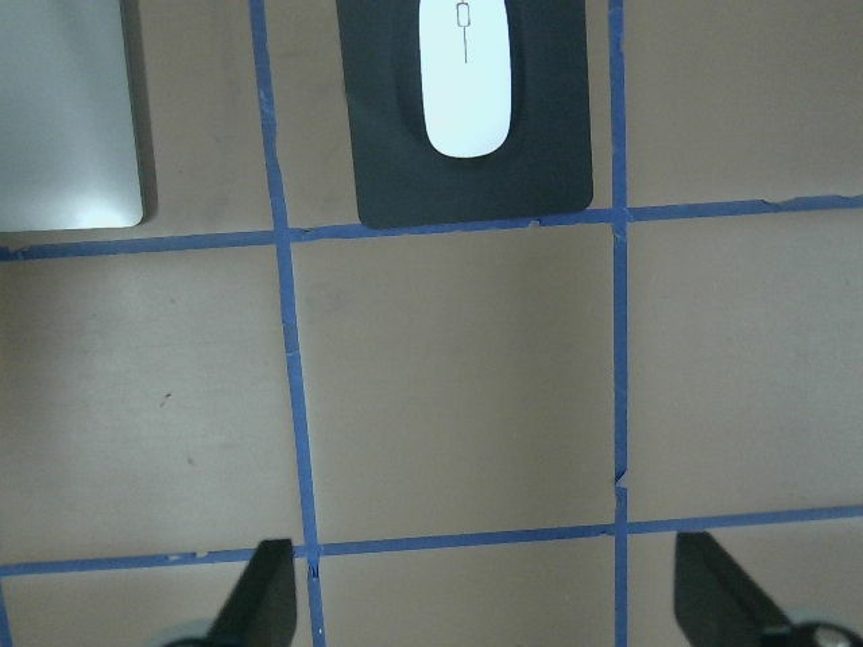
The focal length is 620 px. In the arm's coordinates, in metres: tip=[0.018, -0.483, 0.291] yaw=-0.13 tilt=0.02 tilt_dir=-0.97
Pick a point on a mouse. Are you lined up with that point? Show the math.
Mouse: pixel (465, 73)
Where the gripper would land: (446, 358)
Gap right in the picture ≈ 0.015 m
Gap up in the picture ≈ 0.193 m
Picture right, in the arm's axes = (cos(yaw), sin(yaw)) = (cos(-0.13), sin(-0.13)) = (0.992, -0.130)
Picture up, in the arm's axes = (-sin(yaw), cos(yaw)) = (0.130, 0.992)
Move = gap right × picture right + gap up × picture up = 0.015 × (0.992, -0.130) + 0.193 × (0.130, 0.992) = (0.040, 0.190) m
Goal = tip + move = (0.018, -0.483) + (0.040, 0.190) = (0.058, -0.293) m
Length of the move = √(0.040² + 0.190²) = 0.194 m
Lined up (within 0.02 m)? 0.194 ≥ 0.02, so no
